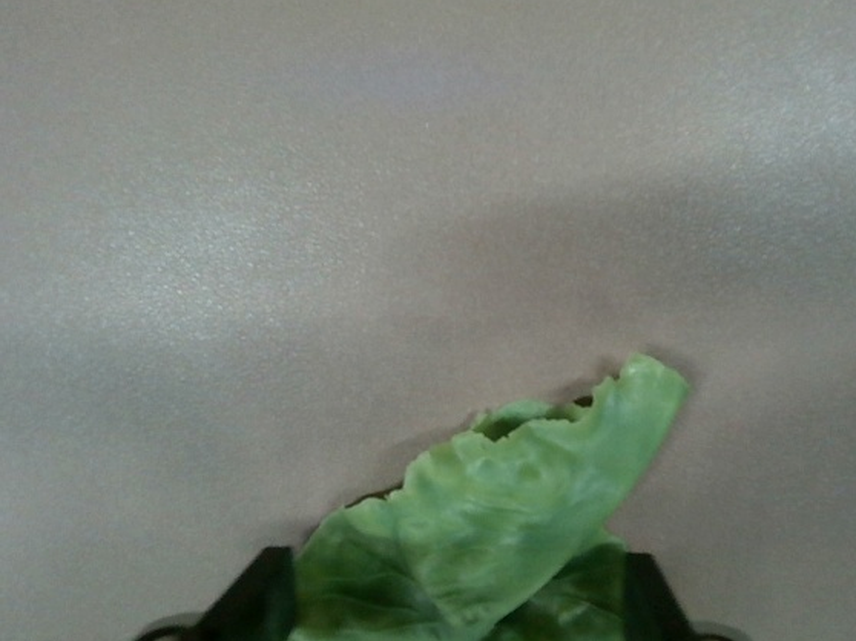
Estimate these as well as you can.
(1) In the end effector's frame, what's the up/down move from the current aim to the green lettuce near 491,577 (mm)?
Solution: up: 16 millimetres
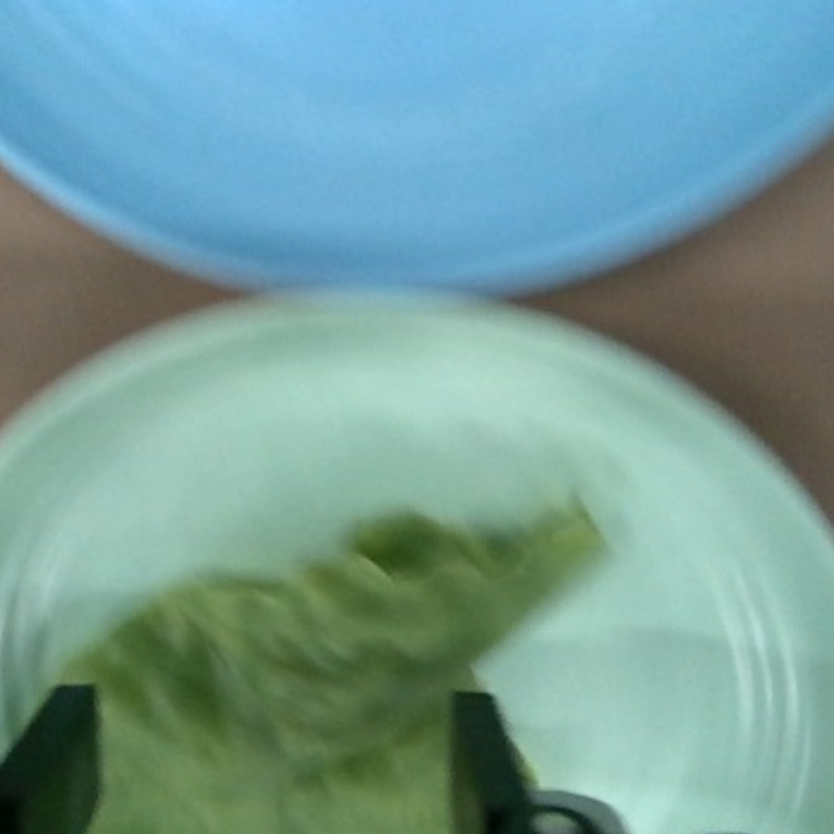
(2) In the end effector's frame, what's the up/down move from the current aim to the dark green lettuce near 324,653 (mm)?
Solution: up: 11 millimetres
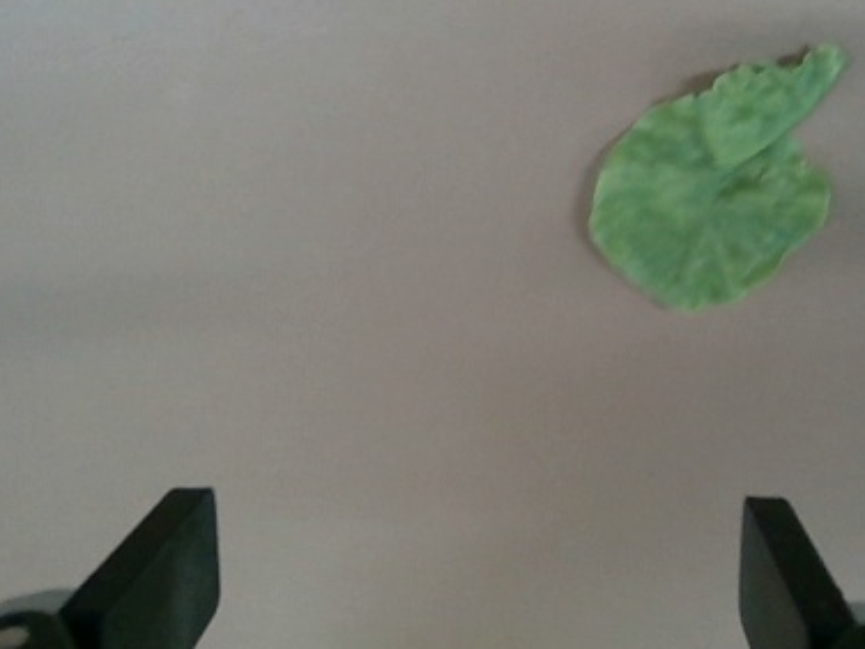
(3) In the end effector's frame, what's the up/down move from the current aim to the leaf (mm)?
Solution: up: 48 millimetres
